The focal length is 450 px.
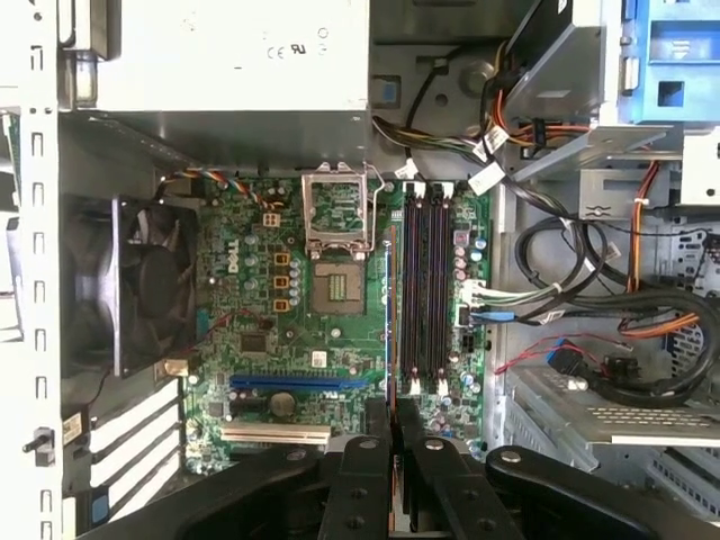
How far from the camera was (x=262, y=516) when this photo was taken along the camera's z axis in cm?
9.5

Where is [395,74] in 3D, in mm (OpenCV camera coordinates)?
(28, -159, 352)

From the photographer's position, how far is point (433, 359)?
1.142 feet

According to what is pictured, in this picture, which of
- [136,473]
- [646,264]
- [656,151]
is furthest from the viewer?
[646,264]

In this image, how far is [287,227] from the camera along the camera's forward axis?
35.3 cm

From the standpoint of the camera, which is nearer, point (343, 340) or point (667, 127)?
point (667, 127)

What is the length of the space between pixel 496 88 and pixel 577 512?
0.272 meters

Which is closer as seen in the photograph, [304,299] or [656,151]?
[656,151]

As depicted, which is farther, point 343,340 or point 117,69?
point 343,340

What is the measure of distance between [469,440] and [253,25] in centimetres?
32.2

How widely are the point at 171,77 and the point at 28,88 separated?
61 millimetres

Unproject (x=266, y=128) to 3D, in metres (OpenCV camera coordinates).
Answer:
(-0.051, -0.079, 0.240)

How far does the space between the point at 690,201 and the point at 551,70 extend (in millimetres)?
104

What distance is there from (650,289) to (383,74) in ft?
0.824

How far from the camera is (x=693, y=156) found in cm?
19.8

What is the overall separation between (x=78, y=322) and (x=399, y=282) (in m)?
0.217

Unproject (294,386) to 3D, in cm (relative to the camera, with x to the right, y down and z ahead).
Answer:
(-5.2, 8.8, 35.0)

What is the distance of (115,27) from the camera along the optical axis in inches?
8.16

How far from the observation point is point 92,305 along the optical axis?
21.9cm

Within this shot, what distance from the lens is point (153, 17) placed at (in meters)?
0.207

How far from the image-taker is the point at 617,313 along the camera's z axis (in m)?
0.348

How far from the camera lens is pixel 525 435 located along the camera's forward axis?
0.308m

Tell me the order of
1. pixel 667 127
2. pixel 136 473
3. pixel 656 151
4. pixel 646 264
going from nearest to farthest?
pixel 667 127 < pixel 656 151 < pixel 136 473 < pixel 646 264
